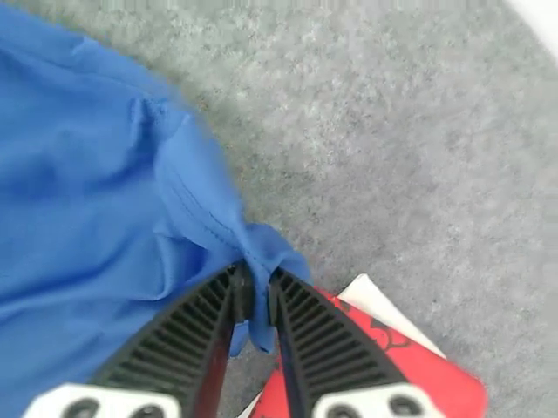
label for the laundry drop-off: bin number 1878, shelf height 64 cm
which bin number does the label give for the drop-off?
bin number 1878
depth from camera for the spot @ x=445, y=383
Roughly is fine.
about 26 cm
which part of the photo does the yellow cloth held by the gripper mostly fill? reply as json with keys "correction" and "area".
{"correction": "the cloth is blue, not yellow", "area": "left side"}
Out of pixel x=51, y=61 and pixel x=515, y=233, which is closer in?
pixel x=51, y=61
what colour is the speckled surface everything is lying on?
the surface is grey.
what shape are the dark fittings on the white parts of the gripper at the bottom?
they're round.
Estimate how far from the lens pixel x=343, y=17 is. Roughly is fine.
about 25 cm
